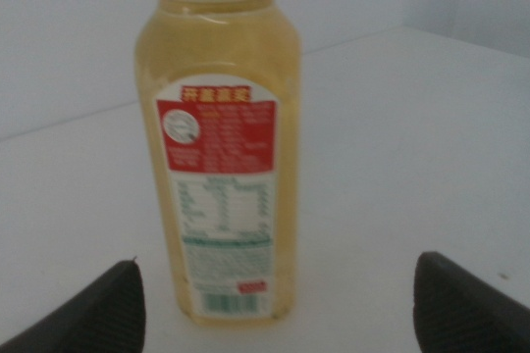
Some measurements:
Along the tool axis, the bottle seen at (219, 52) sits beyond the tool tip by 5 cm.
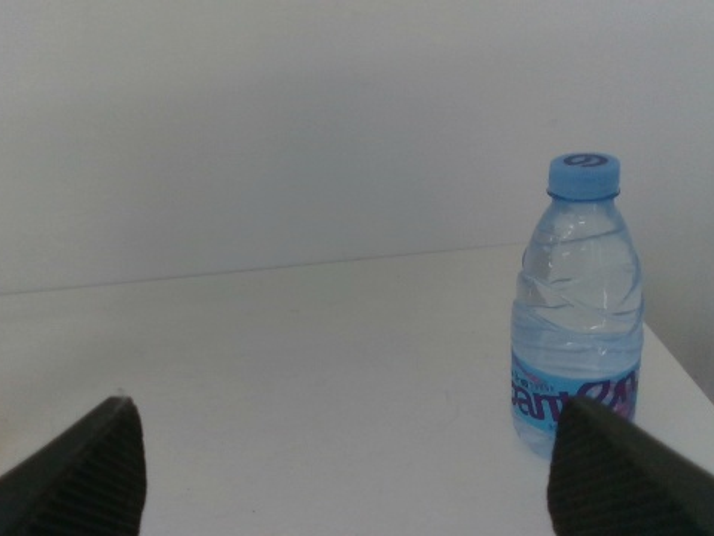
Along the tool axis, the bottle seen at (577, 302) sits beyond the tool tip by 21 cm.
